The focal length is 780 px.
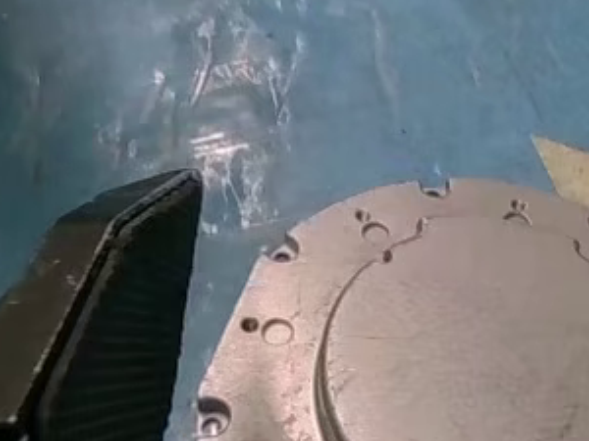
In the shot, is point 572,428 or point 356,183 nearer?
point 572,428

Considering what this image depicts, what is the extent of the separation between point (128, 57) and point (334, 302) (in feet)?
0.549

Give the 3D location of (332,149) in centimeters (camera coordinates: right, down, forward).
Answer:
(1.1, -2.0, 22.5)

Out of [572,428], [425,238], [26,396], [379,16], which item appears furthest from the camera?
[379,16]

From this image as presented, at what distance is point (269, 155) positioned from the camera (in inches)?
8.86

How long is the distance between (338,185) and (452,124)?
0.040 metres

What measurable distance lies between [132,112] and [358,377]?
0.157 meters

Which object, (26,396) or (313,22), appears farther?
(313,22)

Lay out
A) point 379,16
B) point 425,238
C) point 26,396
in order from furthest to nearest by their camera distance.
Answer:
point 379,16, point 425,238, point 26,396

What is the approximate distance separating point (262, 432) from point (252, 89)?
0.149 m

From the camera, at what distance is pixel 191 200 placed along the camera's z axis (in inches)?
3.98

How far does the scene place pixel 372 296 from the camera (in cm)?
11.4

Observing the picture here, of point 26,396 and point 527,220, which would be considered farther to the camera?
point 527,220

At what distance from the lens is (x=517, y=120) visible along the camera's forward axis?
0.225 m

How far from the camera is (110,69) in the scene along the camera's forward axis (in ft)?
0.836

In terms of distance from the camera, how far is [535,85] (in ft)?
0.764

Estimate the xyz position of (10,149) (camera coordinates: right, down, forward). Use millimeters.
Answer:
(-83, -21, 236)

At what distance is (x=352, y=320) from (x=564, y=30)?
6.96 inches

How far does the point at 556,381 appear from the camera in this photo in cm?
10.3

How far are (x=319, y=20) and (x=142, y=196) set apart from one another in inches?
7.12

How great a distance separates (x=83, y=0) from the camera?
27.9 centimetres

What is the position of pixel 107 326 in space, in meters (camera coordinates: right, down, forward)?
(-0.017, 0.010, 0.075)

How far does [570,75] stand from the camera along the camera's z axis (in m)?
0.234
